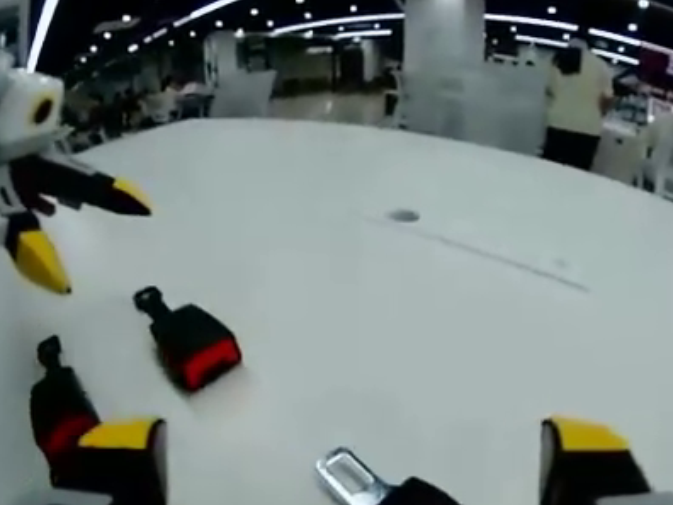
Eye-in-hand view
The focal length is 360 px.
Q1. Estimate how far from the lens point (585, 186) is.
A1. Approx. 632 mm

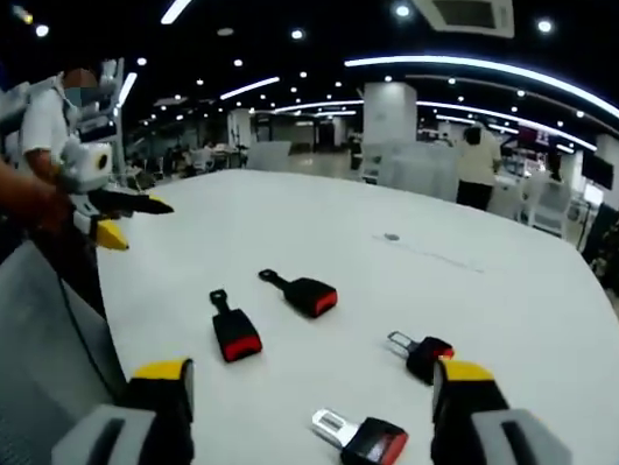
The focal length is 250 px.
Q2. Estimate how far from the lens point (278, 356) is.
A2. Approx. 266 mm

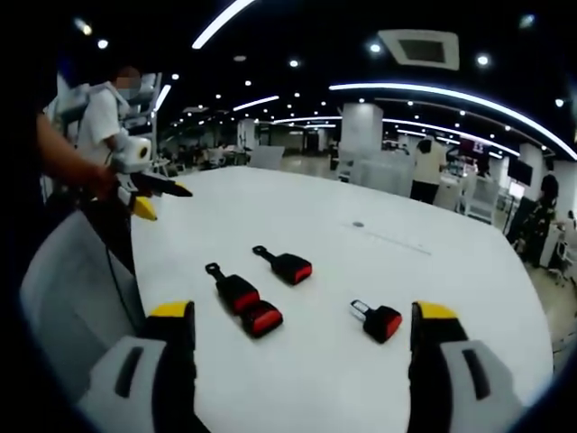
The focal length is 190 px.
Q3. Estimate how far from the lens point (248, 320) is.
A3. Approx. 225 mm

